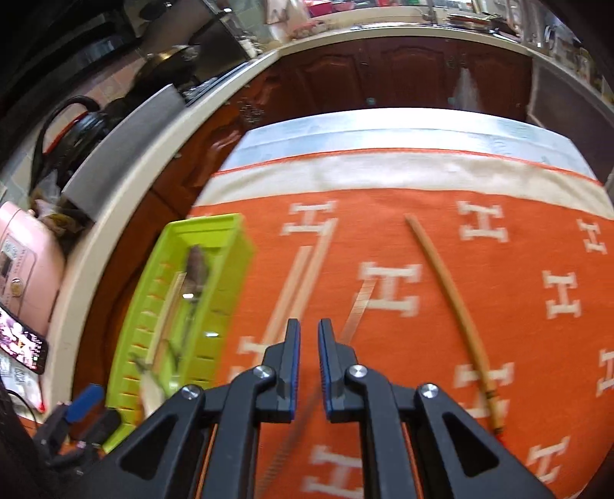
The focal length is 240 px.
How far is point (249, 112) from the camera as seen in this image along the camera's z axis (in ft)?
1.894

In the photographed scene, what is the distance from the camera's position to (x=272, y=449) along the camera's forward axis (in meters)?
0.136

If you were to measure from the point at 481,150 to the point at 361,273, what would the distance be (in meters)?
0.234

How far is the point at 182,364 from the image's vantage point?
14.4 centimetres

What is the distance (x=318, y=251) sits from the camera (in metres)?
0.211

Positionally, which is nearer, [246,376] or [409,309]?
[246,376]

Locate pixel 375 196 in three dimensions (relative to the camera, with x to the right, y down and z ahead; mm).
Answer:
(68, -68, 221)

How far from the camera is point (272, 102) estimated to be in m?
0.687

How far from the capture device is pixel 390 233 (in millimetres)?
196

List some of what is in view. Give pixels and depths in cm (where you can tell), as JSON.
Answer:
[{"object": "orange cloth", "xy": [518, 345]}, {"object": "wooden chopstick", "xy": [455, 307], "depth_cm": 14.8}]

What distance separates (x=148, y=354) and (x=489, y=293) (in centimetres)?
34.0

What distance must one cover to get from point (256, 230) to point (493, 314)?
9.45 inches

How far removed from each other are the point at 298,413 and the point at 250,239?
0.588 ft

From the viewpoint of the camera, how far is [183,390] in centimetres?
6.4

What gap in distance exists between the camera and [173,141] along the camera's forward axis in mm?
348

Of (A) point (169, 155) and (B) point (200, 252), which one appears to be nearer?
(B) point (200, 252)

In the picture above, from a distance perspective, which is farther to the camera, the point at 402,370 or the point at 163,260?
the point at 163,260

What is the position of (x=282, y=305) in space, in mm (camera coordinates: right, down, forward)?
(-22, 35, 195)
